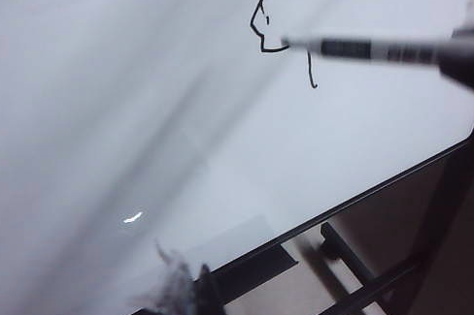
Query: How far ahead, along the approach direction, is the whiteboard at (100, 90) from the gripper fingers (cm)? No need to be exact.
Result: 18cm along the approach axis.
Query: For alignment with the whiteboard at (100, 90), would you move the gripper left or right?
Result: Confirmed: left.
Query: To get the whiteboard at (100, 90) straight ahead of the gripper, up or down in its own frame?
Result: You'd move down.
